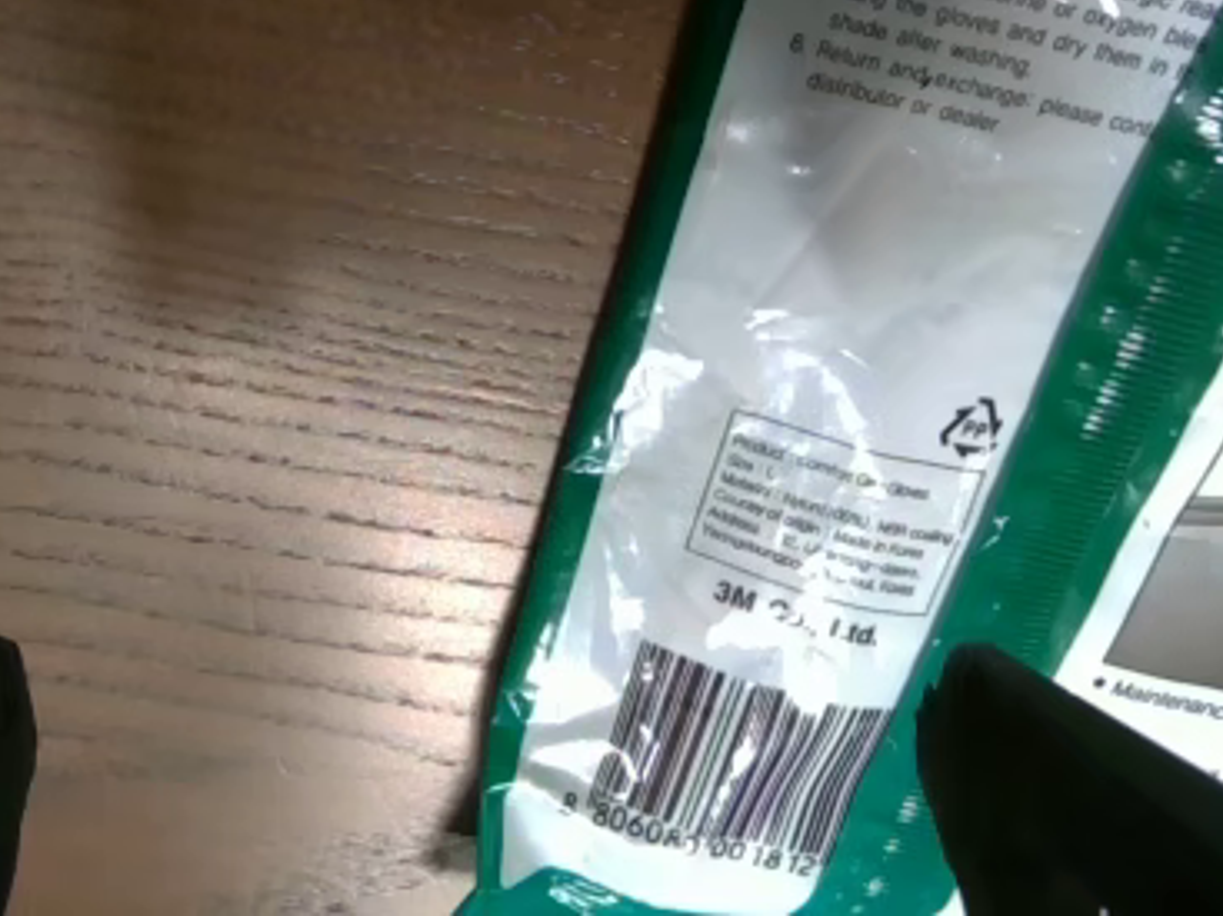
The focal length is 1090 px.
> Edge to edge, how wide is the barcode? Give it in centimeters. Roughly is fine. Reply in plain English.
Something like 4 centimeters.
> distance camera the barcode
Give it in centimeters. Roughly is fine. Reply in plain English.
It's 15 centimeters away.
